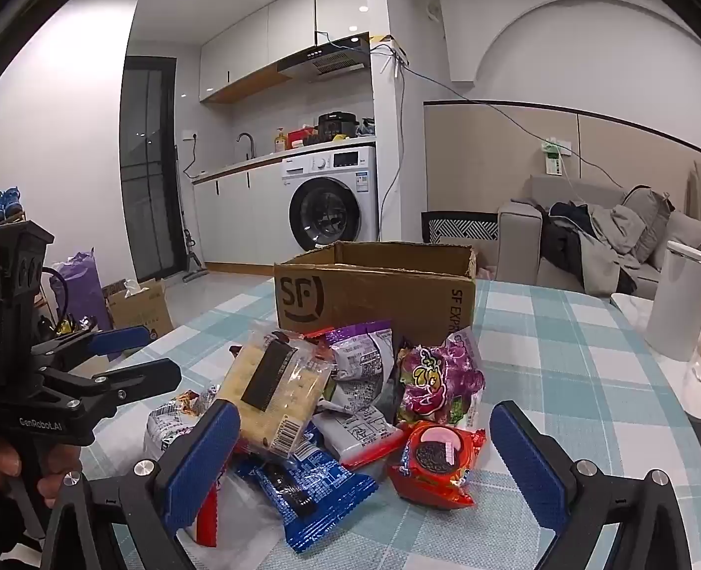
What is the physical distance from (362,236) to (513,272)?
2.787 feet

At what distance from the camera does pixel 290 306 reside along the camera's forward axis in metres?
0.306

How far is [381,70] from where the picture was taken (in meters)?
1.361

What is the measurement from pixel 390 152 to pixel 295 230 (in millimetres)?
753

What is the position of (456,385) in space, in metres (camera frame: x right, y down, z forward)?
(0.078, 0.073, 0.205)

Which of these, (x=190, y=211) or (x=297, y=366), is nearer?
(x=297, y=366)

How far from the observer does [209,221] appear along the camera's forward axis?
2535 mm

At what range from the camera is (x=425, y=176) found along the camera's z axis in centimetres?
195.2

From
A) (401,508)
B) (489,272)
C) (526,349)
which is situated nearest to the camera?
(401,508)

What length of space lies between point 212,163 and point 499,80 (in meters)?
2.589

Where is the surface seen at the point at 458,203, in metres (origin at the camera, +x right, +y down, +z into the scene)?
(0.724, -0.568, 1.943)

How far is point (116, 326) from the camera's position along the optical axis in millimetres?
1144

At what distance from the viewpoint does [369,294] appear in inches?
10.22

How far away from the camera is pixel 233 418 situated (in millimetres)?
93

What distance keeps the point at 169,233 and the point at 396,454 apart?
2.855 m

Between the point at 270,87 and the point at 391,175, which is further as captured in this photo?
the point at 270,87

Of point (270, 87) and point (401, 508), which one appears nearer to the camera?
point (401, 508)

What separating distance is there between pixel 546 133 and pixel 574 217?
2.447 ft

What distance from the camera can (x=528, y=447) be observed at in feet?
0.217

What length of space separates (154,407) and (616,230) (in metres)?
1.687

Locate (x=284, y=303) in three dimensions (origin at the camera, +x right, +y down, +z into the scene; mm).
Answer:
(-68, 18, 309)

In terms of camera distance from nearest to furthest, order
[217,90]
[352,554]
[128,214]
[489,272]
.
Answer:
[352,554], [489,272], [128,214], [217,90]

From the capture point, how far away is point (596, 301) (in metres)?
0.416
